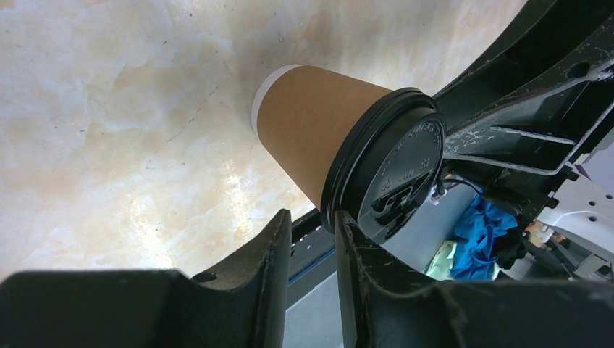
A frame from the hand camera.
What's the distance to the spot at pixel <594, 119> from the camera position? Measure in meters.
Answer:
0.169
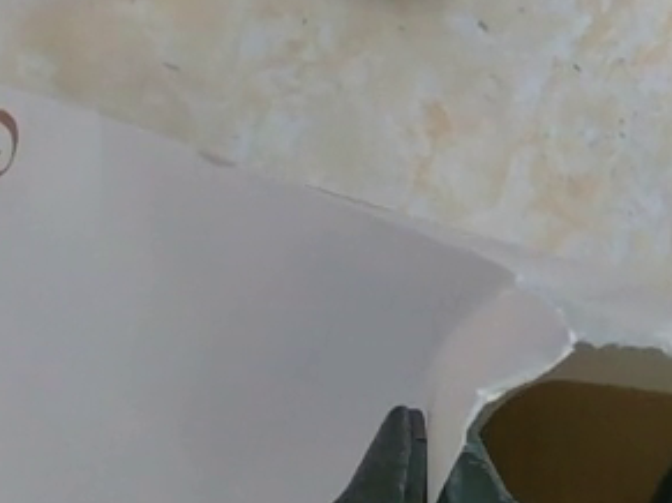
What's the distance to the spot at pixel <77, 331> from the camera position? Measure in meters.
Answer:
0.217
